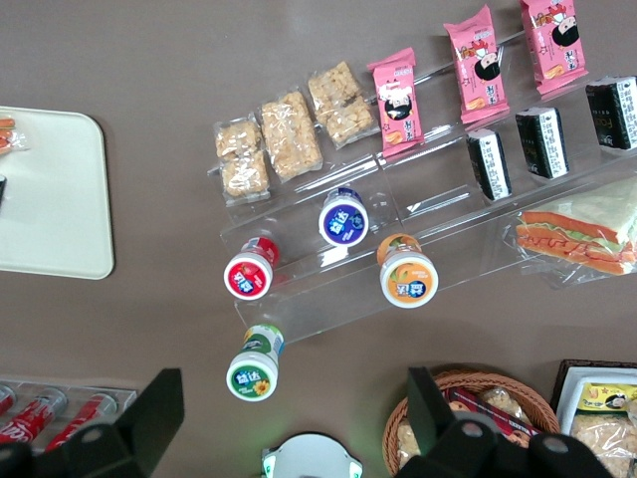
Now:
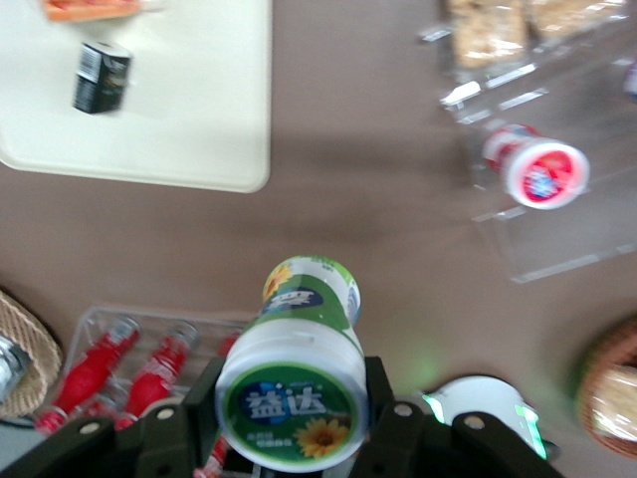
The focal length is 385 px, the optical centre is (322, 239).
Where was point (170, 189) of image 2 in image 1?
[39, 276]
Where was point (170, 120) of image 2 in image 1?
[37, 225]
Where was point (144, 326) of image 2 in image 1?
[19, 392]
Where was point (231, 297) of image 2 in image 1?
[94, 365]
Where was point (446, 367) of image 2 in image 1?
[281, 426]
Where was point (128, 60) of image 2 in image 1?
[4, 182]
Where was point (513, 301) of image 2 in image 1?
[322, 366]
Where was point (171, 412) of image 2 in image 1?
on the gripper
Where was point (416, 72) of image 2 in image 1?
[213, 193]
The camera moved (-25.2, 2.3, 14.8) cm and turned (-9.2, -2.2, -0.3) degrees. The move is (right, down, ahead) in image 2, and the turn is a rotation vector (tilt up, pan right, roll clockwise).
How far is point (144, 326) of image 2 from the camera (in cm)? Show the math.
Same point in image 1: (19, 392)
Lens distortion: small
Without the rotation = (19, 392) rotated by (9.2, 2.2, 0.3) degrees = (55, 320)
Disparity in x = 55 - 144 = -89 px
Pixels from centre = 55 - 322 = -267 px
Depth = (focal length * move right - pixels from centre * move ahead) / disparity = (385 * (-25.2) - (-267) * 14.8) / (-89) = (-9702 - (-3951.6)) / (-89) = -5750.4 / (-89) = 64.6 cm
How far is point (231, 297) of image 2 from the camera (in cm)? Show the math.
Same point in image 1: (94, 365)
Lens distortion: small
Without the rotation = (94, 365) rotated by (9.2, 2.2, 0.3) degrees = (121, 296)
Disparity in x = 121 - 231 = -110 px
Pixels from centre = 121 - 322 = -201 px
Depth = (focal length * move right - pixels from centre * move ahead) / disparity = (385 * (-25.2) - (-201) * 14.8) / (-110) = (-9702 - (-2974.8)) / (-110) = -6727.2 / (-110) = 61.2 cm
